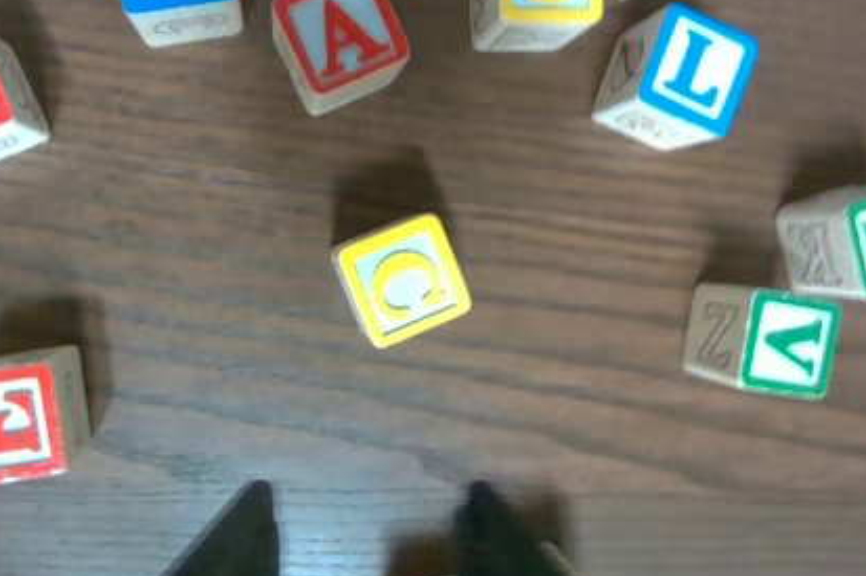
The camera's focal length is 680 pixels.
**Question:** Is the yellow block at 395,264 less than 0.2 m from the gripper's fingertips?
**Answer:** yes

